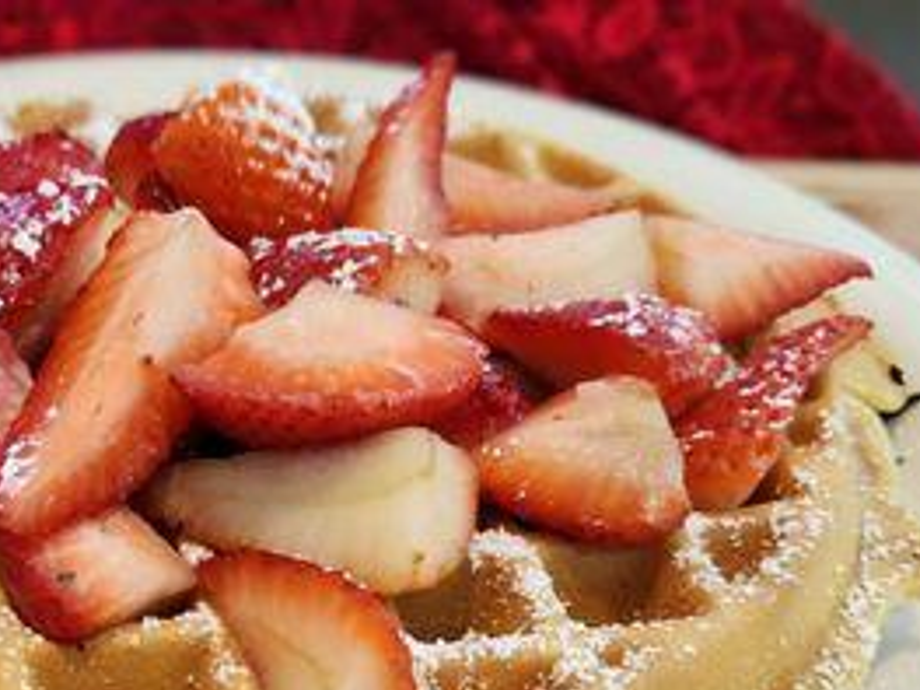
[INFO] direct distance the point at <215, 366>–the strawberry slice with white center near <334, 506>: 28 millimeters
[INFO] direct distance the point at <197, 138>–the sliced strawberry near <120, 373>: 67 millimeters
[INFO] direct distance the point at <522, 208>–the point at <166, 345>: 96 millimeters
[INFO] depth at the strawberry slice with white center near <334, 506>: 428 millimeters
[INFO] the sliced strawberry near <120, 373> camera depth: 432 millimeters
